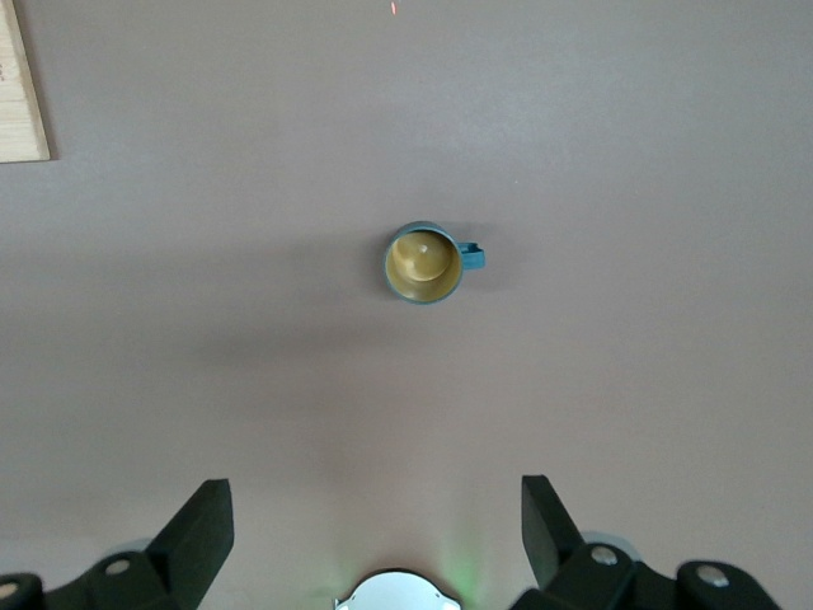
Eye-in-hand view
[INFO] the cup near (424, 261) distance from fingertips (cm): 44
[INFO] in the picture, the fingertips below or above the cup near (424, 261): below
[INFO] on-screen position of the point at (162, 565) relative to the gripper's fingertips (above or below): below
